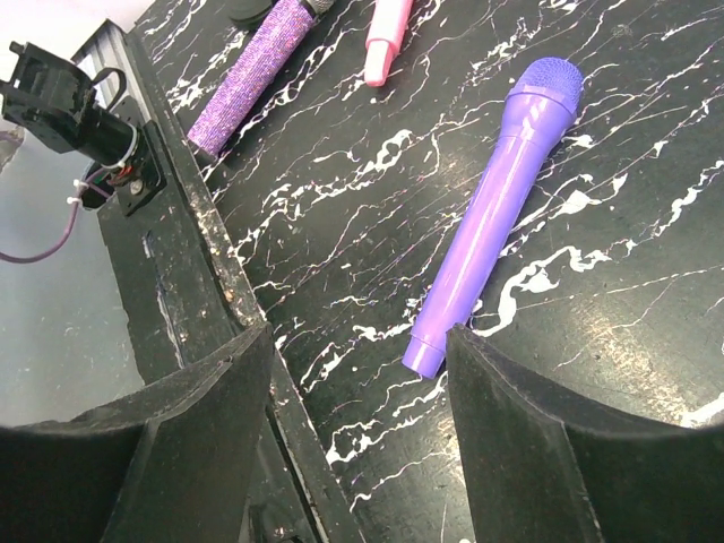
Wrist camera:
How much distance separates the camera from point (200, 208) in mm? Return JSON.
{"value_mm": 489}
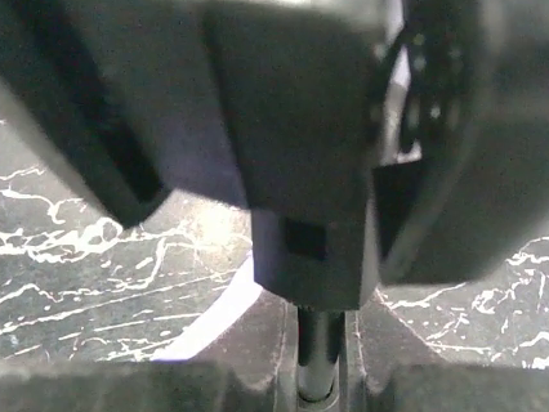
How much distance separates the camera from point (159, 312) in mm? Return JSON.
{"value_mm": 329}
